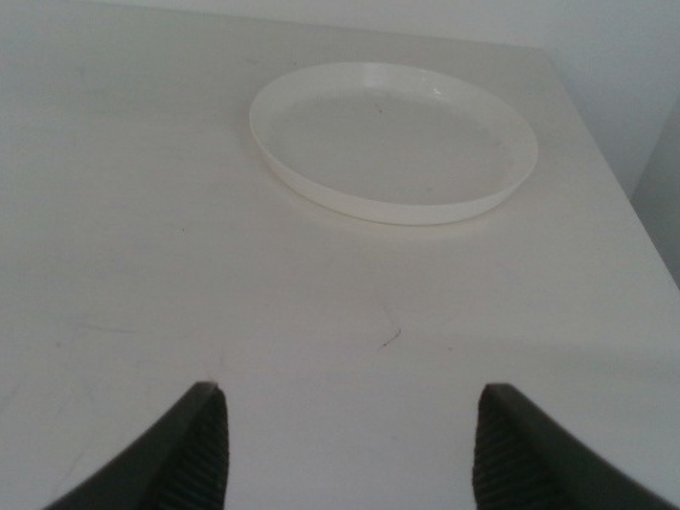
### Pixel (291, 197) vs pixel (497, 133): is the first one farther from the camera?
no

### How big is the depth gap between pixel (301, 108) and pixel (645, 274)?
about 4.2 inches

### Order pixel (635, 46) and pixel (412, 404) by distance to the camera: which is closest?
pixel (412, 404)

### distance from camera to pixel (598, 128)?
about 26.0 inches

